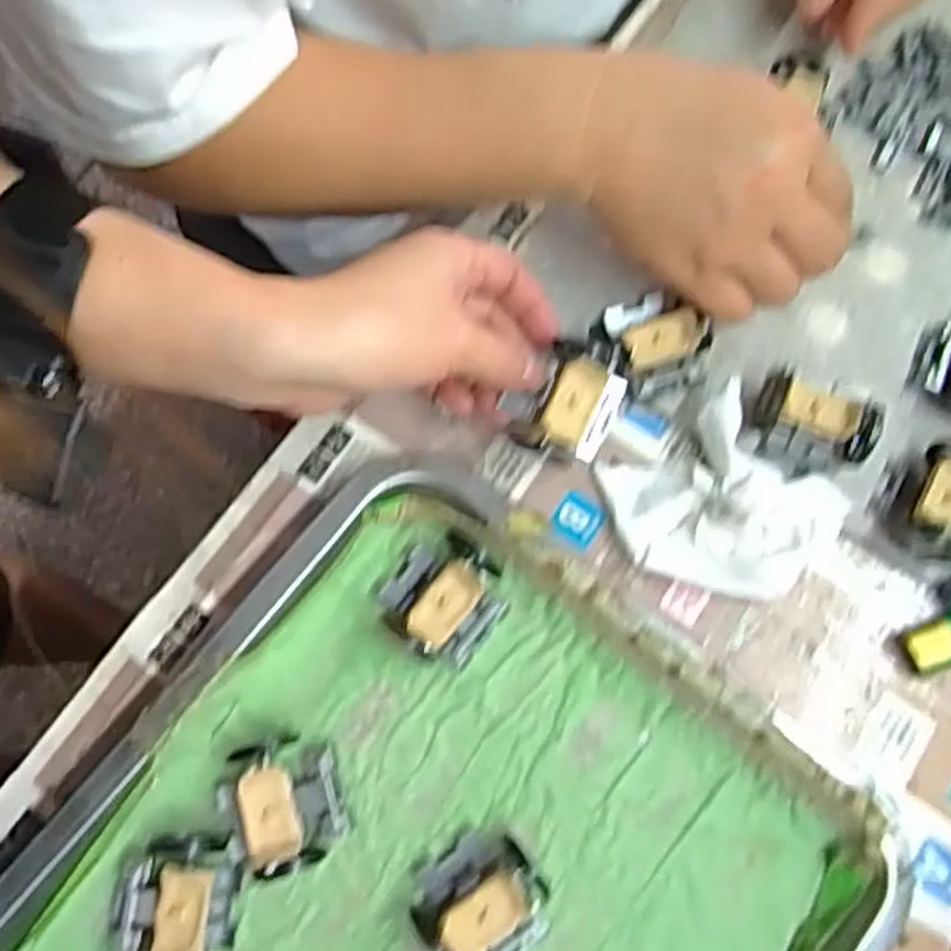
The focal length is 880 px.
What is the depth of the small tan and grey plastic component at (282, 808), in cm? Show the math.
Endpoints: (253, 745), (286, 875)
Actual size ≈ 5.0 cm
Size in pixels = √((286 − 253)² + (875 − 745)²) = 134 px
Distance = focal length × actual size ÷ size in pixels = 880 × 5.0 ÷ 134 = 32.8 cm
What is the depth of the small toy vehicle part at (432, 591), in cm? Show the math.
Endpoints: (485, 552), (408, 645)
Actual size ≈ 4.8 cm
Size in pixels = √((485 − 408)² + (645 − 552)²) = 121 px
Distance = focal length × actual size ÷ size in pixels = 880 × 4.8 ÷ 121 = 34.9 cm
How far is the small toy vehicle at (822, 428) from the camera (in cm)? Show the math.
Endpoints: (744, 404), (871, 453)
Actual size ≈ 5.8 cm
Size in pixels = √((871 − 744)² + (453 − 404)²) = 136 px
Distance = focal length × actual size ÷ size in pixels = 880 × 5.8 ÷ 136 = 37.5 cm
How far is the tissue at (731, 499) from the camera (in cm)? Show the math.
Endpoints: (593, 468), (849, 510)
Actual size ≈ 10.7 cm
Size in pixels = √((849 − 593)² + (510 − 468)²) = 259 px
Distance = focal length × actual size ÷ size in pixels = 880 × 10.7 ÷ 259 = 36.4 cm
